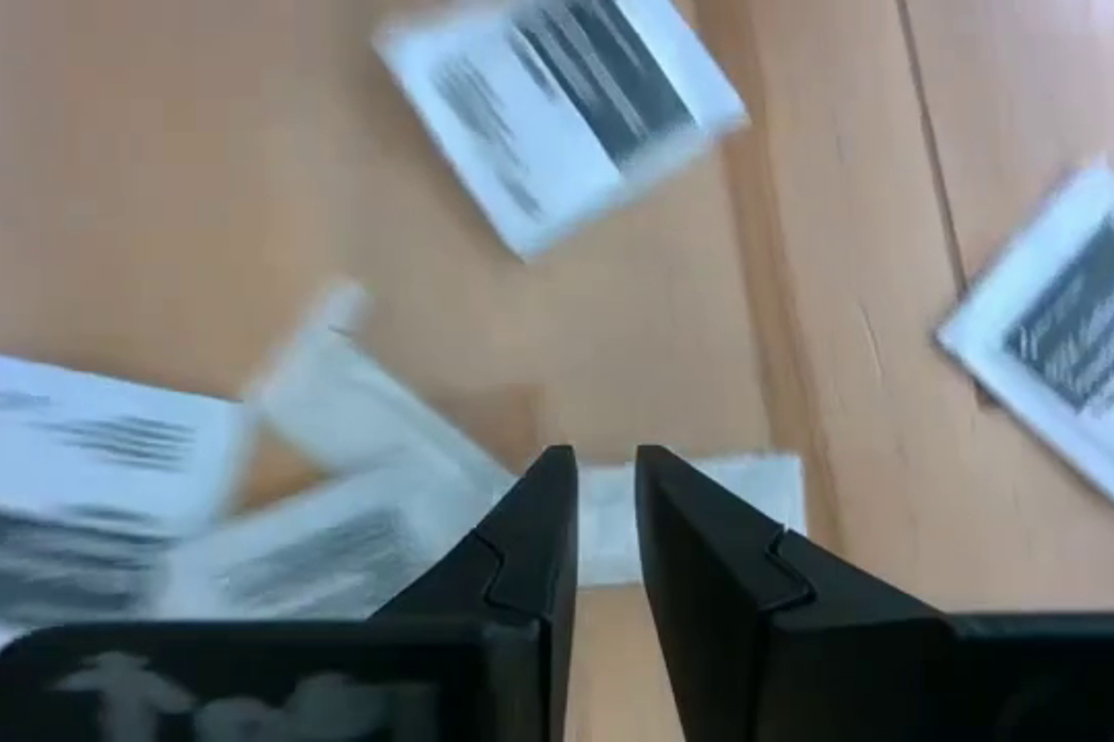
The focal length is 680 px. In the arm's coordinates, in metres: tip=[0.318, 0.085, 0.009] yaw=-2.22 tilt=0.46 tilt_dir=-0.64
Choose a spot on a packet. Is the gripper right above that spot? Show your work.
Packet: at (1079, 330)
Where the gripper would land: (613, 476)
Gap right in the picture ≈ 0.096 m
Gap up in the picture ≈ 0.029 m
Picture right, in the arm's axes = (cos(yaw), sin(yaw)) = (cos(-2.22), sin(-2.22)) = (-0.605, -0.797)
Picture up, in the arm's axes = (-sin(yaw), cos(yaw)) = (0.797, -0.605)
Move = gap right × picture right + gap up × picture up = 0.096 × (-0.605, -0.797) + 0.029 × (0.797, -0.605) = (-0.035, -0.094) m
New position = tip + move = (0.318, 0.085) + (-0.035, -0.094) = (0.283, -0.009) m
Distance to move = √((-0.035)² + (-0.094)²) = 0.100 m
Lined up (within 0.02 m)? 0.100 ≥ 0.02, so no
